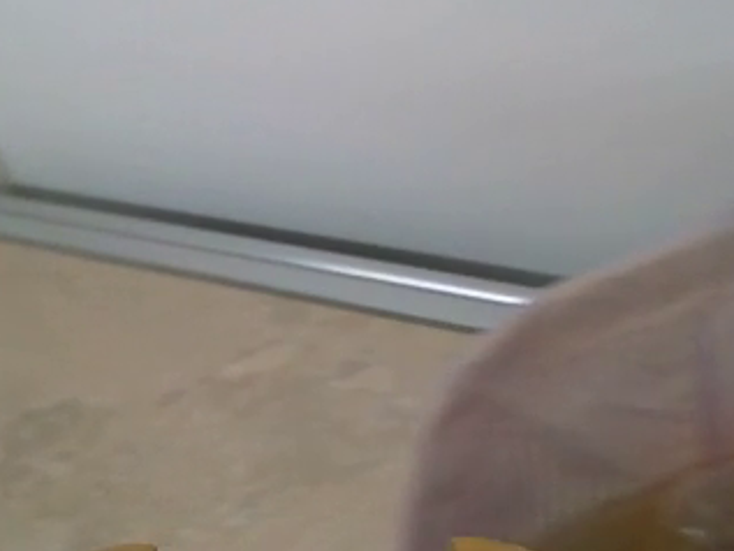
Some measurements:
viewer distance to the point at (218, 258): 65.3 cm
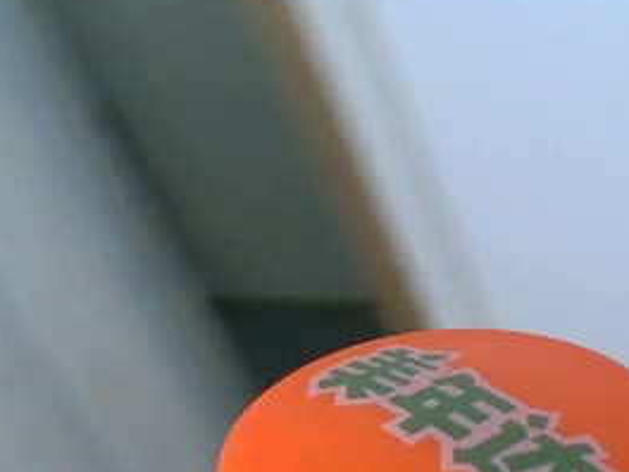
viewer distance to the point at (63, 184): 87.3 cm
